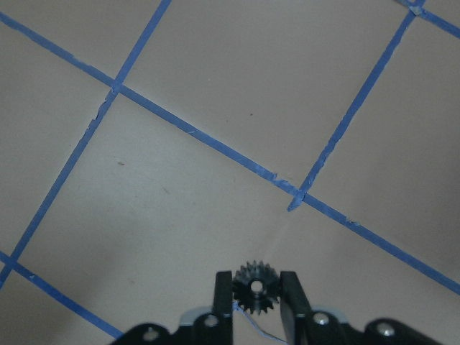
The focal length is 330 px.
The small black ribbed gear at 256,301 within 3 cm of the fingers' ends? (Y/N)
Y
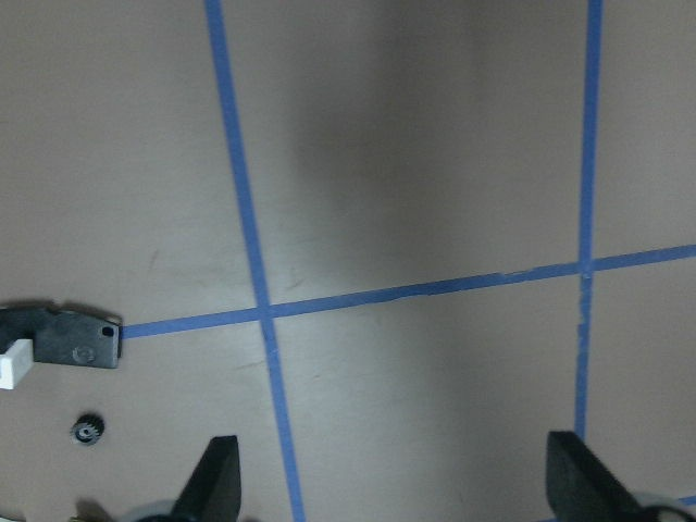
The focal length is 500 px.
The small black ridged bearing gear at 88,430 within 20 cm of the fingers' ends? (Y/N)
N
